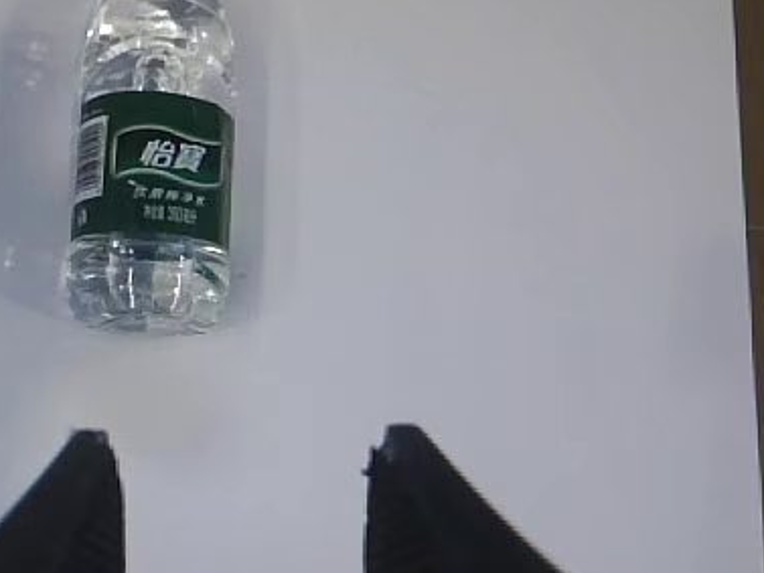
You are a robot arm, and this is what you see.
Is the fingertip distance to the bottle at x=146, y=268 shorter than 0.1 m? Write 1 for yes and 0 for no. 0
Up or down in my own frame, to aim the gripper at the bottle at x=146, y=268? down
